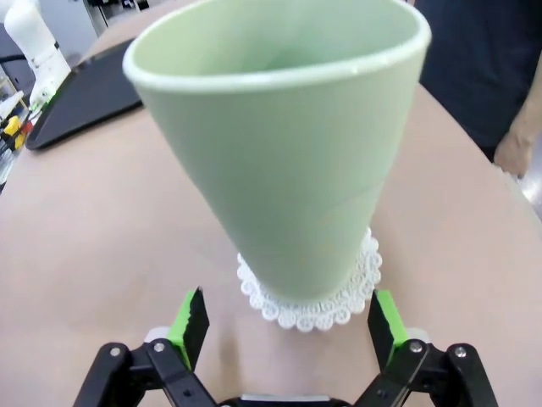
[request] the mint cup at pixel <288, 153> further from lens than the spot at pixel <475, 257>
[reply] No
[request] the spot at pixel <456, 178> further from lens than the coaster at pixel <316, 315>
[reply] Yes
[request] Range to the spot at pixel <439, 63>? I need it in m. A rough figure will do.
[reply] 0.46 m
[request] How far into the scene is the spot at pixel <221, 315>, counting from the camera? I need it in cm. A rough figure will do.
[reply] 19 cm
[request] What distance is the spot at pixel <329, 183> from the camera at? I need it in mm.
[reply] 80 mm
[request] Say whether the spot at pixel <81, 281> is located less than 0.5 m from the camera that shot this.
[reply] Yes
